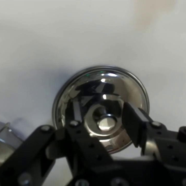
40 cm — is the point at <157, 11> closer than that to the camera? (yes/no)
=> Yes
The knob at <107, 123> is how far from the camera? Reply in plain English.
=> The knob at <107, 123> has a depth from the camera of 17.5 cm.
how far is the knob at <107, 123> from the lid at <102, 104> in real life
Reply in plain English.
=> Measured point to point, the lid at <102, 104> and the knob at <107, 123> are 1.8 cm apart.
